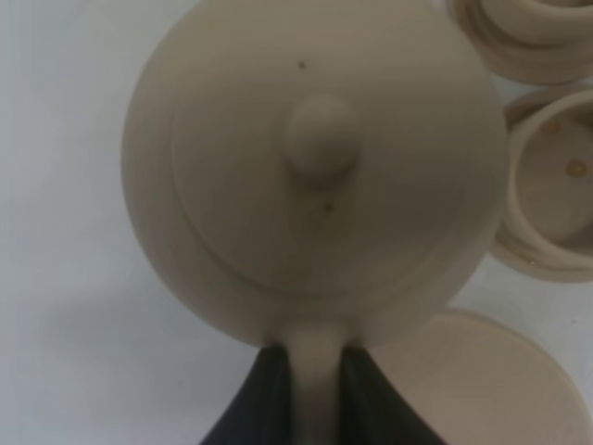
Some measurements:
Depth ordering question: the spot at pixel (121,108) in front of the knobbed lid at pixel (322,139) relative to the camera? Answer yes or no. No.
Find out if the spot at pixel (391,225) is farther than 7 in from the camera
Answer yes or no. No.
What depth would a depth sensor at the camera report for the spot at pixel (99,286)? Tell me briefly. In this image, the depth of the spot at pixel (99,286) is roughly 10.0 in.
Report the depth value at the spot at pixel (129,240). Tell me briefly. The distance from the camera to the spot at pixel (129,240) is 9.8 in.
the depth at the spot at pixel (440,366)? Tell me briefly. From the viewpoint of this photo, the spot at pixel (440,366) is 8.3 in away.
